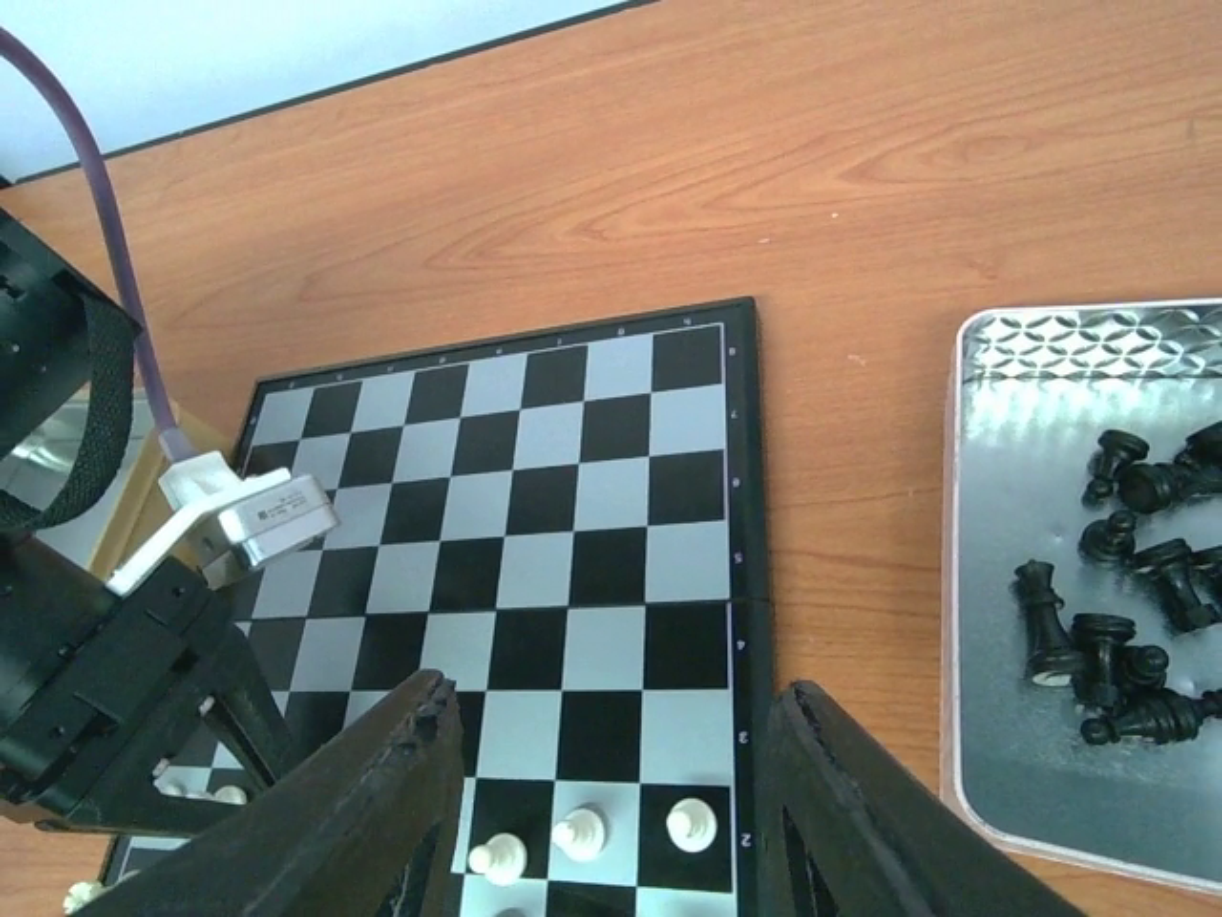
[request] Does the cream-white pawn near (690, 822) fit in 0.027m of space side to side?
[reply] yes
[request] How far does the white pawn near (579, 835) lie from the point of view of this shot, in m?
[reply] approx. 0.249m
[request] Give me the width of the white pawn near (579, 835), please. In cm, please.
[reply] approx. 1.6cm
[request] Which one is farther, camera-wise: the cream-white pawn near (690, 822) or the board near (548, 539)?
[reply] the board
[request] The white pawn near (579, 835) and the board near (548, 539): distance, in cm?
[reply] approx. 11.4cm
